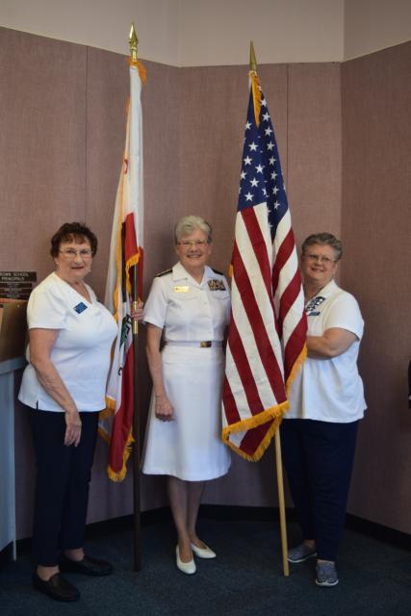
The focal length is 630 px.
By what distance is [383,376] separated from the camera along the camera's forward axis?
11.5 ft

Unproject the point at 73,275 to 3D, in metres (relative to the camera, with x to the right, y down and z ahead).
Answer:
(-0.60, -0.15, 2.88)

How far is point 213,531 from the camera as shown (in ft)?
12.0

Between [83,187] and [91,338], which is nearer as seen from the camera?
[91,338]

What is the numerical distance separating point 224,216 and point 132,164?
0.84 m

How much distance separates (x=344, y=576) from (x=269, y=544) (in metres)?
0.51

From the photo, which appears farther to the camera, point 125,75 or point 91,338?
point 125,75

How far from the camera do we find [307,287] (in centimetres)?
331

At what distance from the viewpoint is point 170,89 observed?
3.79 metres

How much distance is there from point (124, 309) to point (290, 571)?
152cm

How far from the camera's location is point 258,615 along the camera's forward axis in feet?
8.75

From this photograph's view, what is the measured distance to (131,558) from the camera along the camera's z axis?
3.25 meters

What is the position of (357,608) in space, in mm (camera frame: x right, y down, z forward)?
(653, 1292, 2723)

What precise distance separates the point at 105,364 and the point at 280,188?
125 centimetres

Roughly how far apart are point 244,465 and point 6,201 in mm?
2045

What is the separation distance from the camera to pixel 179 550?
3.13 m

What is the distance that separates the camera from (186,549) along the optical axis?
3109 mm

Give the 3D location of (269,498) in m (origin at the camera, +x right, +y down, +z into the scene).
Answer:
(0.38, 1.15, 3.82)

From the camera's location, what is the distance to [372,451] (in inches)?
141

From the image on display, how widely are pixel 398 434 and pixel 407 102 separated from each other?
5.86ft
